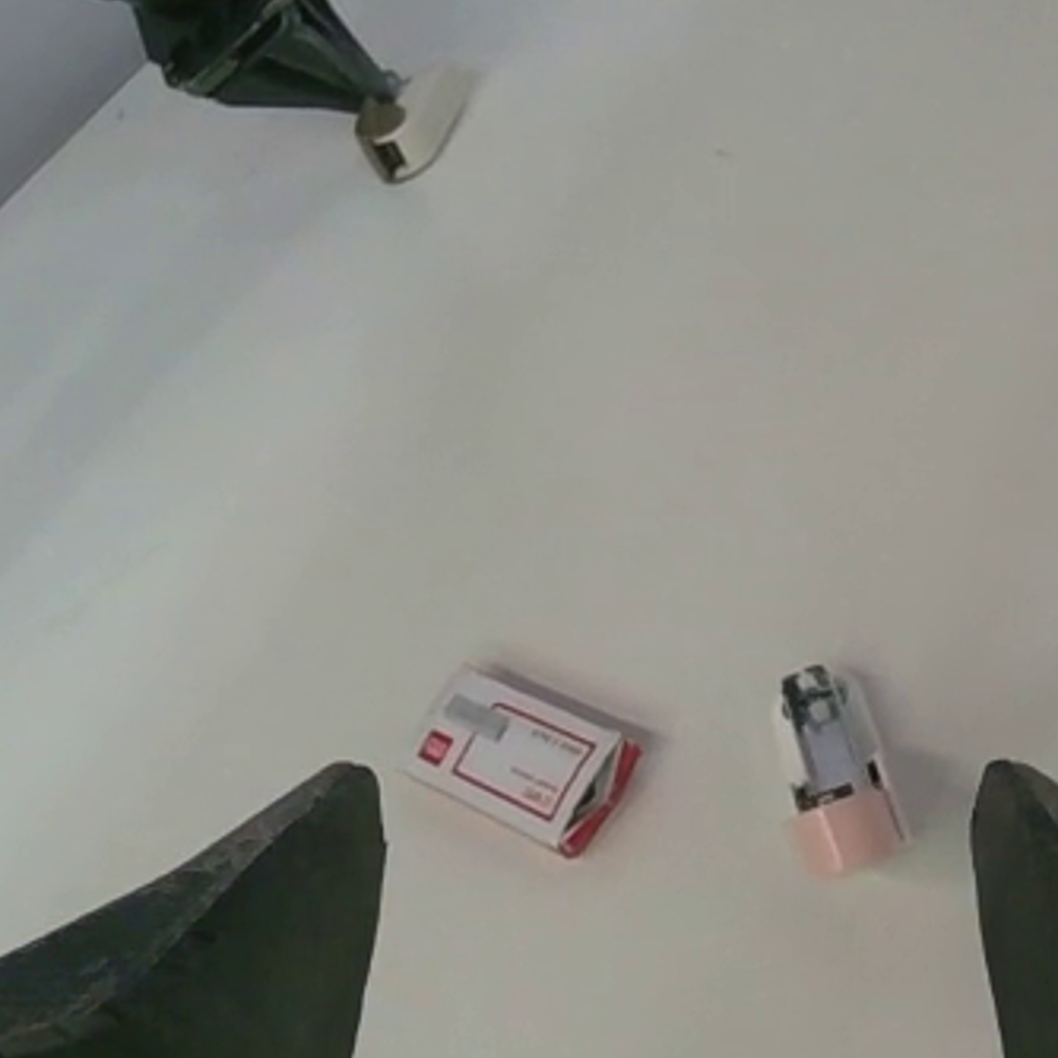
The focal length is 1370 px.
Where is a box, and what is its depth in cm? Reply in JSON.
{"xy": [517, 755], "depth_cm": 40.4}
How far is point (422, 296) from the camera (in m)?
0.581
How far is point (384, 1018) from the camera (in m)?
0.385
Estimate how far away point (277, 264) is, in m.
0.635
